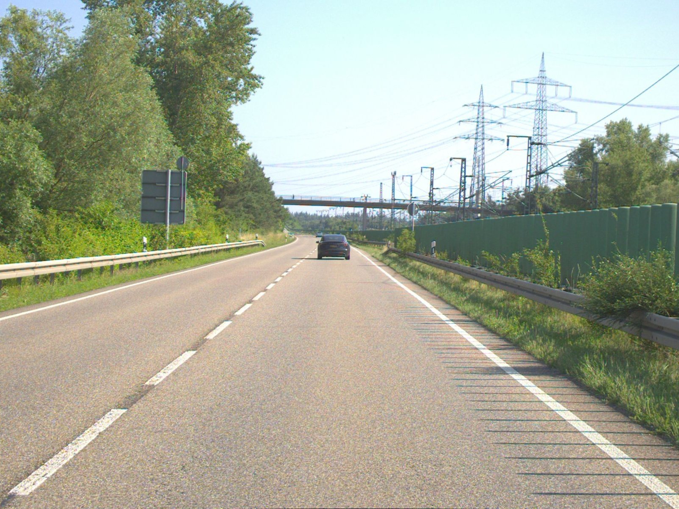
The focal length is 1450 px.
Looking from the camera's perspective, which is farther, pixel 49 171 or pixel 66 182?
pixel 66 182

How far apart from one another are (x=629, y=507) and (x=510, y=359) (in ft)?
30.9

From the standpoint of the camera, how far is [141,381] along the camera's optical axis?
14430 millimetres

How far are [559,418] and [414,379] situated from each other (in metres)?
3.22

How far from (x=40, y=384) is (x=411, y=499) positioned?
6662mm

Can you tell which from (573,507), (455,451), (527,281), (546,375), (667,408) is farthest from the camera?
(527,281)

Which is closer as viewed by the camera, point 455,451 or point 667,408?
point 455,451

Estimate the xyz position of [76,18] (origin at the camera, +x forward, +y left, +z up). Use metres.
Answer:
(67.20, 12.15, 10.84)

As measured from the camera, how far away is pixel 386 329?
2246cm

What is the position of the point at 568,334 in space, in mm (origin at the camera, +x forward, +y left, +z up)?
(19566, -3084, -1072)

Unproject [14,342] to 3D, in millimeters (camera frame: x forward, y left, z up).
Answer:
(18785, 4191, -1119)

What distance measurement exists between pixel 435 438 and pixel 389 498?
2449mm

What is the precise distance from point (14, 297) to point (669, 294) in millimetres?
17786

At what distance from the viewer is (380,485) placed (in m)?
8.80

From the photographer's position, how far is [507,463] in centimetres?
971

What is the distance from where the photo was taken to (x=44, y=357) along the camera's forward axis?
1680 centimetres

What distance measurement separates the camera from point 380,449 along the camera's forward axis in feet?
33.8

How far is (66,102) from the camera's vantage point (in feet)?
224

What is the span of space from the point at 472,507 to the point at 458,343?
11769 millimetres

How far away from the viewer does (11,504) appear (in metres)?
8.00

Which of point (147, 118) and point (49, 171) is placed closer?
point (49, 171)

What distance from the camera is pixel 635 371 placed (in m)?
14.2

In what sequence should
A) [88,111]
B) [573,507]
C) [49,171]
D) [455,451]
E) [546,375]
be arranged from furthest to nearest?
[88,111] > [49,171] > [546,375] > [455,451] > [573,507]
